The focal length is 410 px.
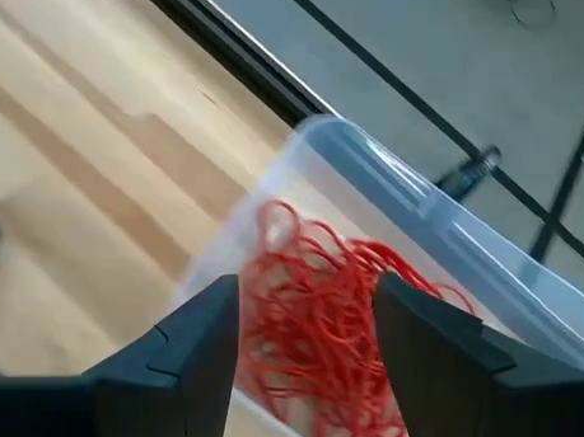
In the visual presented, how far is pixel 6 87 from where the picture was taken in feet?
0.775

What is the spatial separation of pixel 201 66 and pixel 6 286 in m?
0.190

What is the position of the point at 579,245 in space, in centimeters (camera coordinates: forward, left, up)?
(173.3, -117.2, -11.2)

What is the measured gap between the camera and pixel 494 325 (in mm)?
271

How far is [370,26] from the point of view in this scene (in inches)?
72.44

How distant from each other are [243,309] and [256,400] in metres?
0.048

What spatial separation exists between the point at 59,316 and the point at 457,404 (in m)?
0.195

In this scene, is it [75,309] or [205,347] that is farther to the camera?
[75,309]

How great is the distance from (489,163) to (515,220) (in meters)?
1.549

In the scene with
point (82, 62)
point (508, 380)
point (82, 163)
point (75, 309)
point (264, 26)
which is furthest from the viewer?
point (264, 26)

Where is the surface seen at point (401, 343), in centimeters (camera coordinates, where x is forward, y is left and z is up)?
(8.7, -2.3, -2.6)

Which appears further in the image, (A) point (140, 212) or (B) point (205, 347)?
(A) point (140, 212)

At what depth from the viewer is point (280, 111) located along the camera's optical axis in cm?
30.1

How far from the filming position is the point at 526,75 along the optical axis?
2.138 meters

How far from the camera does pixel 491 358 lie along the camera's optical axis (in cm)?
6.4

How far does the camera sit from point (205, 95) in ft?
0.940

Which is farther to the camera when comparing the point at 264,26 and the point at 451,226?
the point at 264,26

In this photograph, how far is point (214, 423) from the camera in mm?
76

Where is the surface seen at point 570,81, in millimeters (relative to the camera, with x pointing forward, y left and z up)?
(2264, -1484, 730)

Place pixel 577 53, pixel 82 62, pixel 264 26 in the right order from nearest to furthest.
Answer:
pixel 82 62 < pixel 264 26 < pixel 577 53

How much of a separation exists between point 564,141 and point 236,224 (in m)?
2.229

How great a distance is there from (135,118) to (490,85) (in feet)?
6.833

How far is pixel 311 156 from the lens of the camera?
298 millimetres
